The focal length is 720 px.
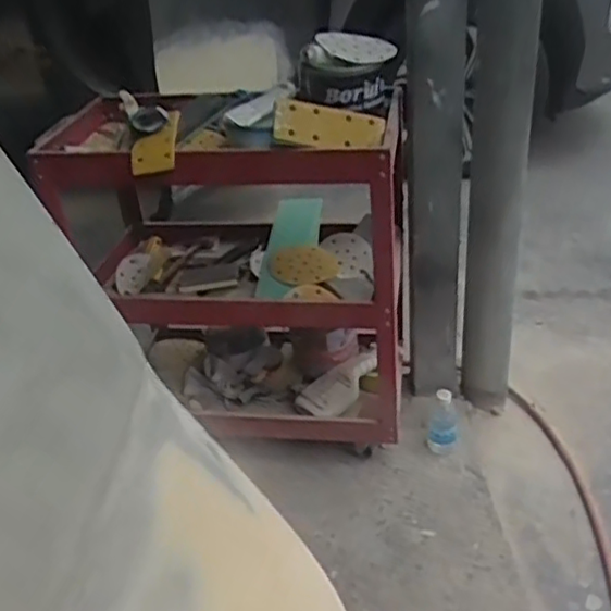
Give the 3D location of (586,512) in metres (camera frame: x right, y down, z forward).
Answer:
(0.596, 0.439, 1.501)

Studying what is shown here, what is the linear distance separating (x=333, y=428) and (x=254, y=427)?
6.80 inches

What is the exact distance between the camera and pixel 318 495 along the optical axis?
4.949 ft

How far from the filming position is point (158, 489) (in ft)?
1.276

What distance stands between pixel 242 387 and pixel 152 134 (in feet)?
2.132

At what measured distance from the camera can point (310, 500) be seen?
149.7cm

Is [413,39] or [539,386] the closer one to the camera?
[413,39]

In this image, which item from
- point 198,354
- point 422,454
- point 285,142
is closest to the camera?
point 285,142

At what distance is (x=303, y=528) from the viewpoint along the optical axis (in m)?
1.459

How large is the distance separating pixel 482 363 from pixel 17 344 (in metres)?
1.593

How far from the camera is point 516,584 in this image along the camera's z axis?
1.339 meters

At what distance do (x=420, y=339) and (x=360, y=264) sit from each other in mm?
283

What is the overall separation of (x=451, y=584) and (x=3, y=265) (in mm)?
1228

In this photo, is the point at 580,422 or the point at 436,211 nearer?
the point at 436,211

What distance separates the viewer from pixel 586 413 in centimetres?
174.7

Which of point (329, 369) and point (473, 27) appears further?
point (329, 369)

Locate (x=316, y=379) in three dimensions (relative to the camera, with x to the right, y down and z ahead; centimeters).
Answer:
(2.7, 17.4, 166.6)

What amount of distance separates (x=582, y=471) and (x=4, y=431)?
1554mm

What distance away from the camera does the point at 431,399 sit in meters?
1.745

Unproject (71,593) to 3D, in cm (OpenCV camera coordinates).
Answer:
(-9.7, 11.9, 29.3)

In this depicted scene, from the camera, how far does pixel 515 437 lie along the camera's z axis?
170.8 cm

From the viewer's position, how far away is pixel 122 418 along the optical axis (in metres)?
0.380

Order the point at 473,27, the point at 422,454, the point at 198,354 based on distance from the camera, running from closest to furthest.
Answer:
1. the point at 473,27
2. the point at 422,454
3. the point at 198,354
